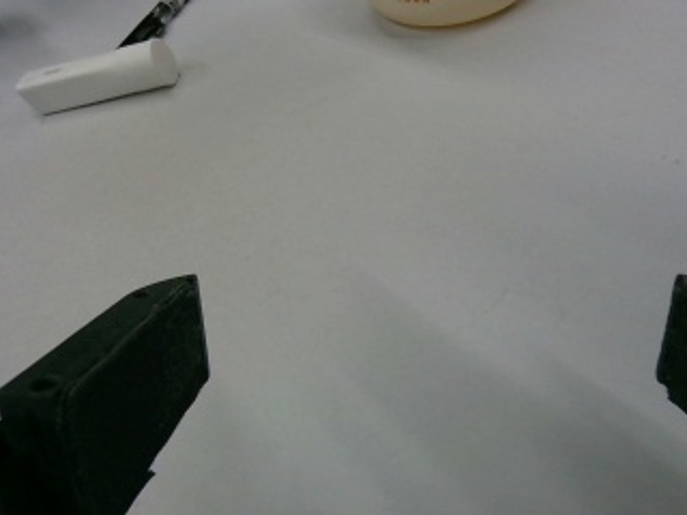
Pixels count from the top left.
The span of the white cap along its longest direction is 3.6 inches.
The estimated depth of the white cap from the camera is 10.1 inches.
